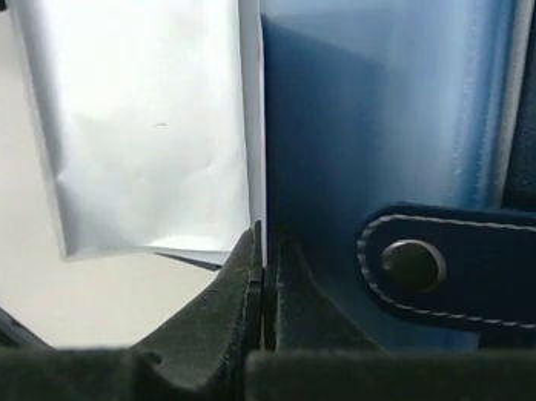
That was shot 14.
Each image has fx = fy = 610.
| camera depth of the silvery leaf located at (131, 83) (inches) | 6.5 |
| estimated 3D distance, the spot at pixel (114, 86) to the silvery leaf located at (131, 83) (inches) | 0.2 |
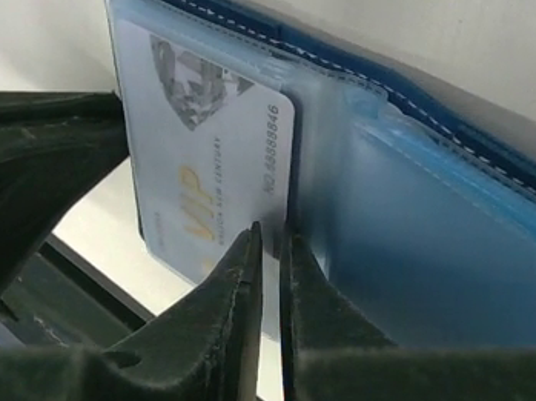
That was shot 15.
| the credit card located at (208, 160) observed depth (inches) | 5.8 |
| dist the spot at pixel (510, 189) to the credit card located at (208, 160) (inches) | 2.9 |
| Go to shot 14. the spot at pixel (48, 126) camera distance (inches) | 7.0 |
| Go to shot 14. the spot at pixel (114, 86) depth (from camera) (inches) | 6.6 |
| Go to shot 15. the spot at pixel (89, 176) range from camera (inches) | 6.9 |
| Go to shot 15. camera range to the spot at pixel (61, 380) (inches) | 1.4 |
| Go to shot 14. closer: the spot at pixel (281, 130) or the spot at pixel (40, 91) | spot at pixel (281, 130) |
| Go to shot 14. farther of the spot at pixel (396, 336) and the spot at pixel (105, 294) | spot at pixel (105, 294) |
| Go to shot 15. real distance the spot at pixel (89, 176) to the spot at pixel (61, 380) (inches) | 5.8 |
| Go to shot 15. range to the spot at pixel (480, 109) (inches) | 4.2 |
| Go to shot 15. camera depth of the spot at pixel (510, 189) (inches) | 3.9 |
